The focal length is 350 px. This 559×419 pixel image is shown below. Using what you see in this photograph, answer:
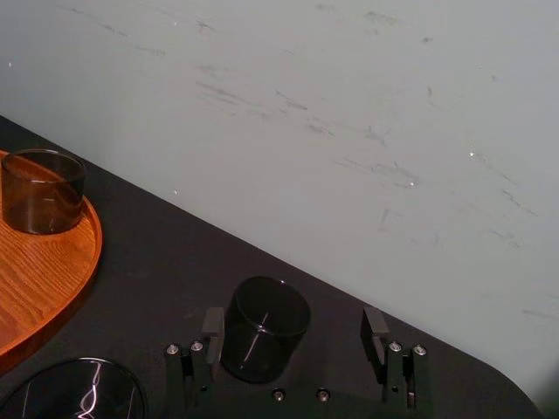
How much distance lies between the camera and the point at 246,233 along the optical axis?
46.5cm

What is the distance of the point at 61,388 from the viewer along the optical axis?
7.36 inches

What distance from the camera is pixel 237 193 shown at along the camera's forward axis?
1.473ft

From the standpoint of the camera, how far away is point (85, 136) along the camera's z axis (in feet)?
1.607

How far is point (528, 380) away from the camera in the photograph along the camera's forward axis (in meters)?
0.426

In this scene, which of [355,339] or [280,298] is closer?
[280,298]

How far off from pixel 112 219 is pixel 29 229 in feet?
0.285

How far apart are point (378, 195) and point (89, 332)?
315mm

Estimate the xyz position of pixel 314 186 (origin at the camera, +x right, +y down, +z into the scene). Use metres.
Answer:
(0.039, -0.035, 0.416)

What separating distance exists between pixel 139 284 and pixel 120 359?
0.276 feet

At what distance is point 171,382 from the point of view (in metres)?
0.140

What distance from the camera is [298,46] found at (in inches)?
14.42

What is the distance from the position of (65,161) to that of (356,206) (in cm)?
32.0

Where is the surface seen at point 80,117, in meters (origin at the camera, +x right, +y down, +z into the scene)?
(-0.283, -0.138, 0.481)

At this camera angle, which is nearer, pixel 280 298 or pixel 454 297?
pixel 280 298

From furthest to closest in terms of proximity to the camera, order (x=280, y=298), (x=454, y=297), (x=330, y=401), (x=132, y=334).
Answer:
(x=454, y=297), (x=280, y=298), (x=132, y=334), (x=330, y=401)

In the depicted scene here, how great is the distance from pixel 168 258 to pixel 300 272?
0.538 ft

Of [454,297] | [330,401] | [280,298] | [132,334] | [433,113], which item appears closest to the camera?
[330,401]

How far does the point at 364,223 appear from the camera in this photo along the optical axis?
16.32 inches

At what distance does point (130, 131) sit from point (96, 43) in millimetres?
115

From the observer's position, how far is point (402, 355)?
0.491 feet

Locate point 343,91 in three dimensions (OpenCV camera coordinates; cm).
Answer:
(6.7, -13.3, 36.9)
